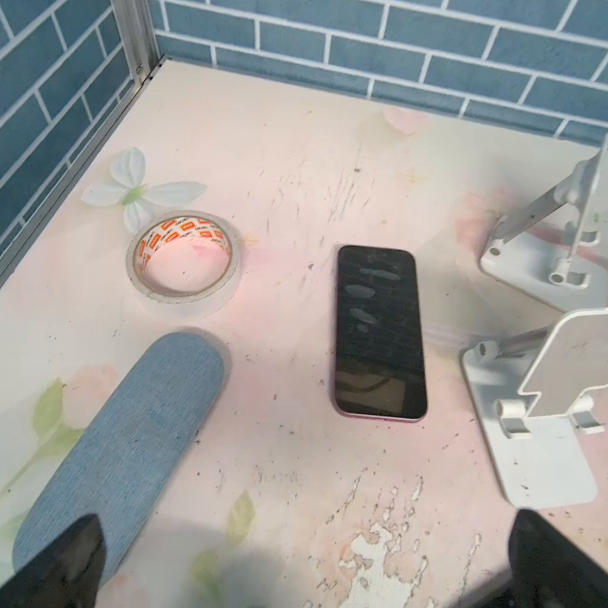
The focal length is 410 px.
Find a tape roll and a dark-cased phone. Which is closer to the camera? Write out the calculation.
Tape roll: pixel (179, 226), depth ≈ 37.6 cm
Dark-cased phone: pixel (377, 384), depth ≈ 31.5 cm
Compare the depths: 31.5 < 37.6
Closer: dark-cased phone
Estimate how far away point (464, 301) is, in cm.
36.8
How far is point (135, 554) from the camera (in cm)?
25.6
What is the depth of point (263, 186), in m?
0.428
